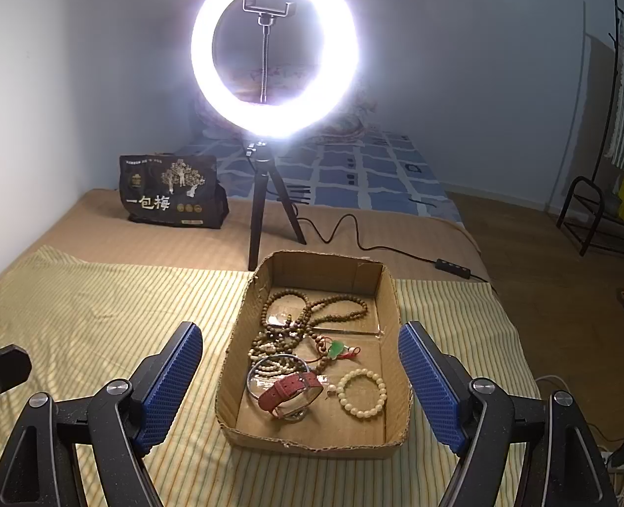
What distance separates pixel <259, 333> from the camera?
Roughly 36.9 centimetres

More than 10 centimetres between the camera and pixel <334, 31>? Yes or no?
Yes

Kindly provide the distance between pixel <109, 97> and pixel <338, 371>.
Roughly 90.6 centimetres

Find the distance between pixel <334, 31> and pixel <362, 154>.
Roughly 84.1 centimetres

